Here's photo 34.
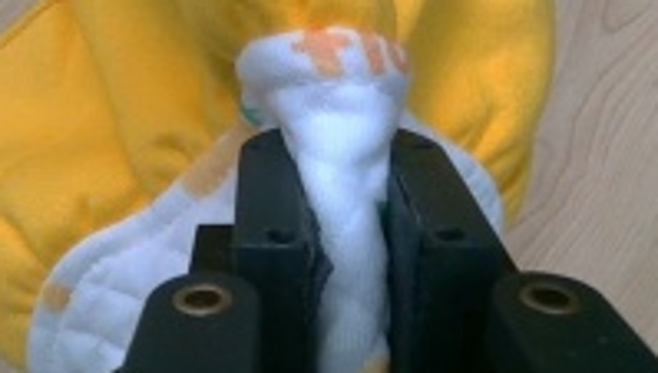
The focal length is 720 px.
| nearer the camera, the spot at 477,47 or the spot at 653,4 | The spot at 477,47. |
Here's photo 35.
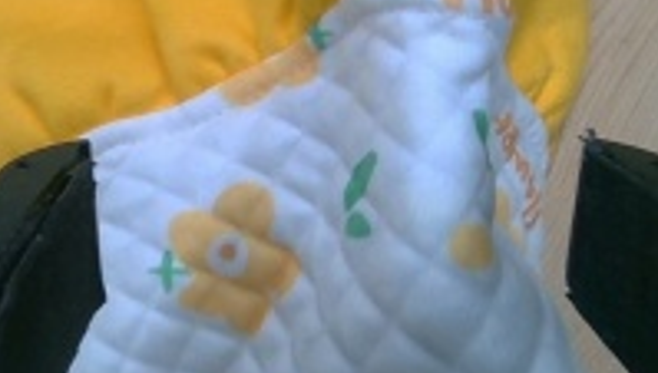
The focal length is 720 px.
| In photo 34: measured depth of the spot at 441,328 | 8 cm. |
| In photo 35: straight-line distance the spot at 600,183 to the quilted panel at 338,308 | 4 cm. |
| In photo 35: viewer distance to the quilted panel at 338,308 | 12 cm. |
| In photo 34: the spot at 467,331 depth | 8 cm. |
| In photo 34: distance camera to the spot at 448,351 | 8 cm. |
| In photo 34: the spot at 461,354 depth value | 8 cm. |
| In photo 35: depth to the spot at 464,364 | 11 cm. |
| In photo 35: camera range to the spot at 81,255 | 9 cm. |
